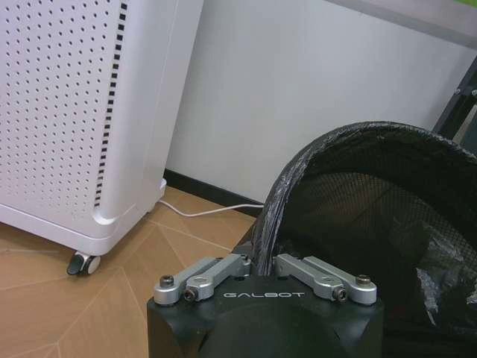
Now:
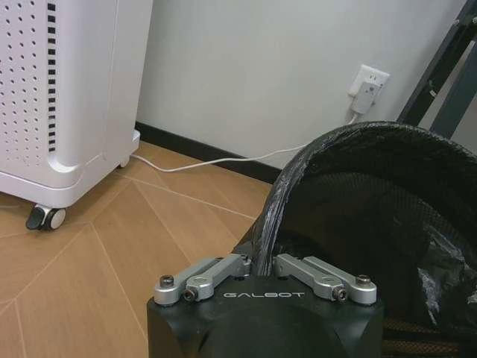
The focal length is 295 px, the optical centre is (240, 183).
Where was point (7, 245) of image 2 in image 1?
[49, 288]
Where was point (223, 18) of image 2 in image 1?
[246, 80]
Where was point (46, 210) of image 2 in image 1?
[85, 257]
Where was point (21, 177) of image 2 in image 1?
[67, 227]
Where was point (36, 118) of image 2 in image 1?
[87, 178]
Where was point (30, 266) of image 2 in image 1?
[70, 310]
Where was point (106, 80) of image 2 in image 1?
[146, 142]
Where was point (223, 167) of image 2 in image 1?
[241, 212]
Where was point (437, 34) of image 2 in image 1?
[442, 97]
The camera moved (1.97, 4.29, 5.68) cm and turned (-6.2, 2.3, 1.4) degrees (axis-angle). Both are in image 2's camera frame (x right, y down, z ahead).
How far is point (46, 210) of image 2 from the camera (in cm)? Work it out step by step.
Same point in image 1: (85, 257)
Lens distortion: small
Corrected for the turn = (85, 257) rotated by (6.2, -2.3, -1.4) degrees = (75, 229)
Shift in x = 75 - 46 = 29 px
Pixels from centre = 75 - 240 = -165 px
Depth = (focal length * move right - pixels from centre * move ahead) / shift = (295 * 1.97 - (-165) * 5.68) / 29 = (581.15 - (-937.2)) / 29 = 1518.35 / 29 = 52.4 cm
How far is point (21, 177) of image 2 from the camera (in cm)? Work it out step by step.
Same point in image 1: (67, 227)
Lens distortion: small
Corrected for the turn = (67, 227) rotated by (6.2, -2.3, -1.4) degrees = (54, 200)
Shift in x = 54 - 21 = 33 px
Pixels from centre = 54 - 240 = -186 px
Depth = (focal length * move right - pixels from centre * move ahead) / shift = (295 * 1.97 - (-186) * 5.68) / 33 = (581.15 - (-1056.48)) / 33 = 1637.63 / 33 = 49.6 cm
